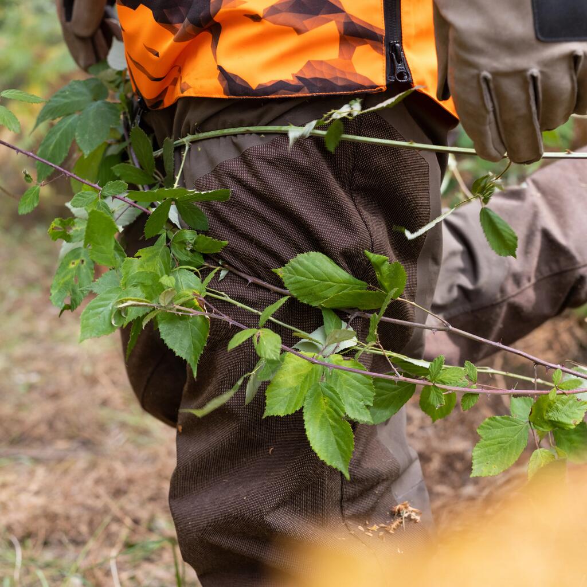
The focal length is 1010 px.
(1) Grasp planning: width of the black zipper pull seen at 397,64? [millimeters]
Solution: 15mm
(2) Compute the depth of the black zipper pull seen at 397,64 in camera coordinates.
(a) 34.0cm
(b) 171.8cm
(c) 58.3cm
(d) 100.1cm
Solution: d
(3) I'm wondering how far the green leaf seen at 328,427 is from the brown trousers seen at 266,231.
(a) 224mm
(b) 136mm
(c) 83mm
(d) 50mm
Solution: a
